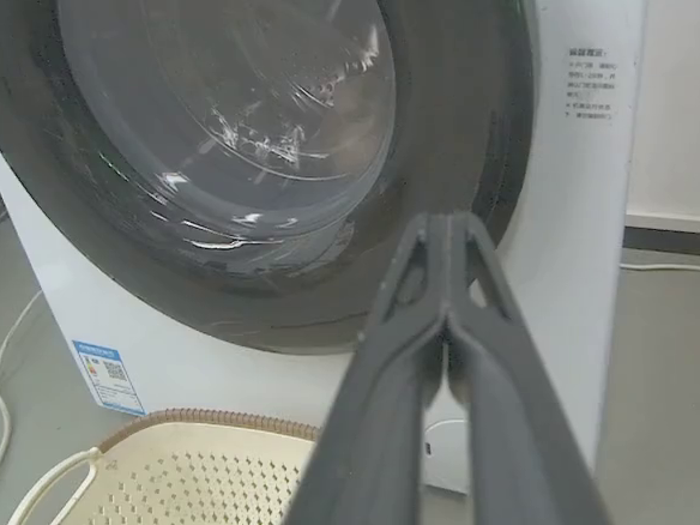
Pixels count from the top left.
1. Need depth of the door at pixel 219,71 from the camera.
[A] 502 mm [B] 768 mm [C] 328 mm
[A]
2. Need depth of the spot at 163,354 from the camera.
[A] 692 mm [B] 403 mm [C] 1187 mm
[A]
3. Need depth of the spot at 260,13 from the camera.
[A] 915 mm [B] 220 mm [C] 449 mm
[C]
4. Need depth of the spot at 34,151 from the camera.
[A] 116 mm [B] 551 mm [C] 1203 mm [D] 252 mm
[B]
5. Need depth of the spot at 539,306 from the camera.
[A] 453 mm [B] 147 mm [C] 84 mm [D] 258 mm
[A]
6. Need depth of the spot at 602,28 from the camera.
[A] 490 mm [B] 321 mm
[B]
